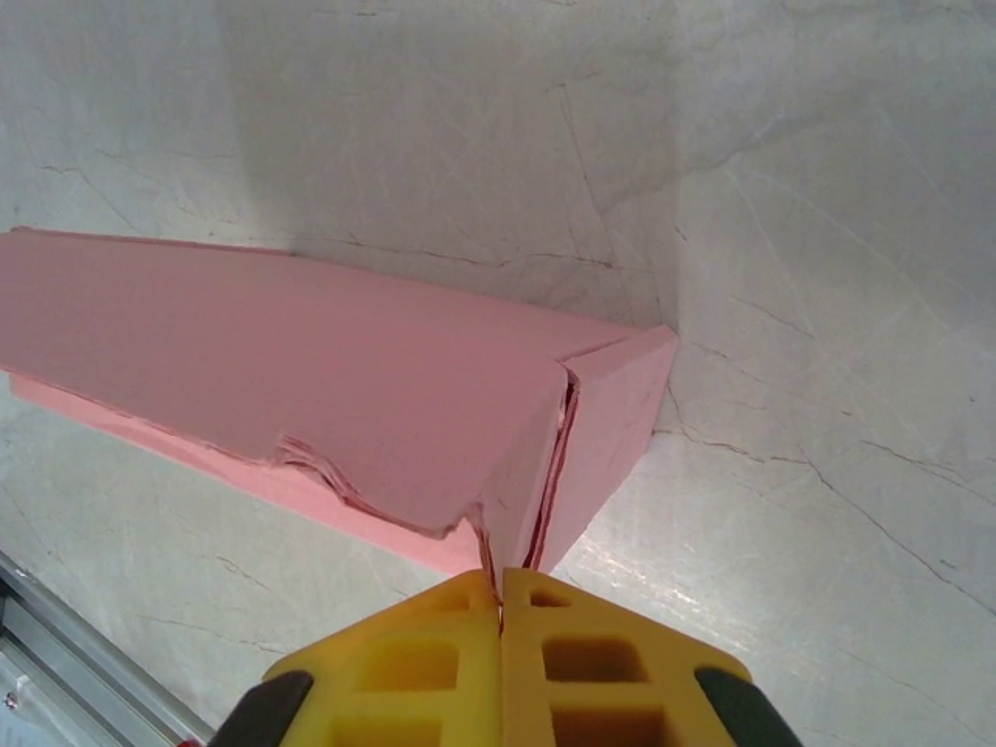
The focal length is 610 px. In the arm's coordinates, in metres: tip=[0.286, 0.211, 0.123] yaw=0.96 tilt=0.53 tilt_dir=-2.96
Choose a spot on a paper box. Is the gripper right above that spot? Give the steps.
Paper box: pixel (458, 428)
Going straight down, the gripper lands at: (632, 455)
Error right in the picture ≈ -0.003 m
Error up in the picture ≈ 0.029 m
Picture right, in the arm's axes = (cos(yaw), sin(yaw)) = (cos(0.96), sin(0.96)) = (0.574, 0.819)
Picture up, in the arm's axes = (-sin(yaw), cos(yaw)) = (-0.819, 0.574)
Move = error right * picture right + error up * picture up = -0.003 * (0.574, 0.819) + 0.029 * (-0.819, 0.574) = (-0.025, 0.014) m
New position = tip + move = (0.286, 0.211) + (-0.025, 0.014) = (0.261, 0.225) m
Distance to move = sqrt((-0.025)^2 + 0.014^2) = 0.029 m
Lined up (within 0.02 m)? 0.029 >= 0.02, so no
